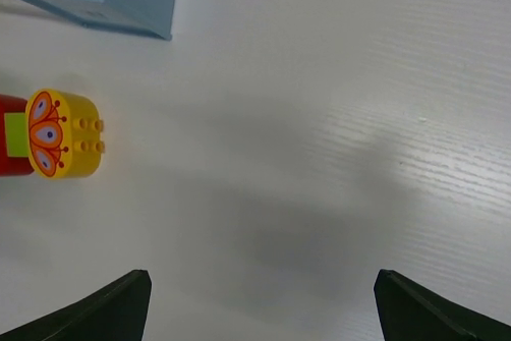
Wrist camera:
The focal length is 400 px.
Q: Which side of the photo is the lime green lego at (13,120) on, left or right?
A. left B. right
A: A.
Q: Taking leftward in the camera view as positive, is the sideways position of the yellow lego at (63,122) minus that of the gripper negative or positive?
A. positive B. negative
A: A.
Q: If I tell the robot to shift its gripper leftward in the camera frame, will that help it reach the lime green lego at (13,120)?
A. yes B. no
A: A.
